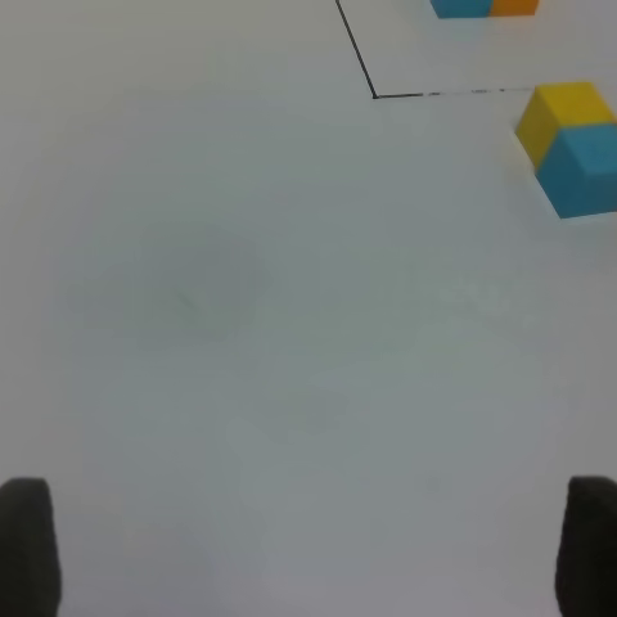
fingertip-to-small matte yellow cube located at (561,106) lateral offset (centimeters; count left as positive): -16
